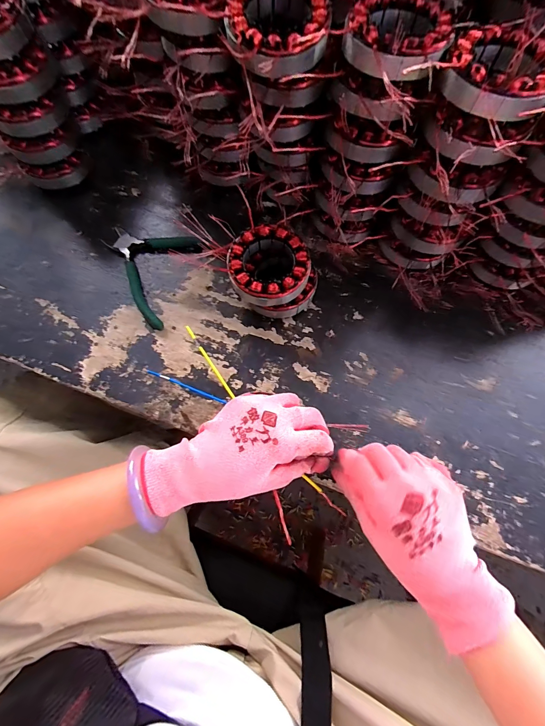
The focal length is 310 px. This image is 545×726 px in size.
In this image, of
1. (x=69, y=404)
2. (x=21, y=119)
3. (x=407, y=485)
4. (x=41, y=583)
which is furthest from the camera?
(x=69, y=404)

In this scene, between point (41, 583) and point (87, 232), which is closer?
point (41, 583)

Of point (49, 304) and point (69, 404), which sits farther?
point (69, 404)

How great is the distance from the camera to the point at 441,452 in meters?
0.326

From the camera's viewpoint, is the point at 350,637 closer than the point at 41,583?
No

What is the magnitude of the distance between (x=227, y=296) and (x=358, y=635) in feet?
1.433

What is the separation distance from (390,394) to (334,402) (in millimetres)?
65

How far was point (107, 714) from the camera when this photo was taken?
27.0 centimetres

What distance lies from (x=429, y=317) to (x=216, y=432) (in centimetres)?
28.5

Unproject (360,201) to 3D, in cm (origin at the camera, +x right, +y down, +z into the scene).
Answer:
(10.1, -18.5, 35.9)

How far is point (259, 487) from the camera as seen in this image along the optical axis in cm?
25.4

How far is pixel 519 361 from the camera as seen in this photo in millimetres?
364

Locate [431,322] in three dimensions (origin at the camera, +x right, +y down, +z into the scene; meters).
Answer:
(0.190, -0.048, 0.376)

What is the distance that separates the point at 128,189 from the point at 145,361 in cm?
25.0

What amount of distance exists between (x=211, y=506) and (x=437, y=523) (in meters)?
0.714

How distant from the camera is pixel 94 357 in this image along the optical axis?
0.353 metres

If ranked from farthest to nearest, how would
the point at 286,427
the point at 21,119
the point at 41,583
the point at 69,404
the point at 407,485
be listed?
the point at 69,404, the point at 21,119, the point at 41,583, the point at 286,427, the point at 407,485

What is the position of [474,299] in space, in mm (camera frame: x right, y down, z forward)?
(248, -78, 386)

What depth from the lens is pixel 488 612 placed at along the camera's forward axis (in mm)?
207

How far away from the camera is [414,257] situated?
378mm

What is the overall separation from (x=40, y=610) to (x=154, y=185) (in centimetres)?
51.1

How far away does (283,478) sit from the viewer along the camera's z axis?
0.265m

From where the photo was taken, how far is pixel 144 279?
0.388 m
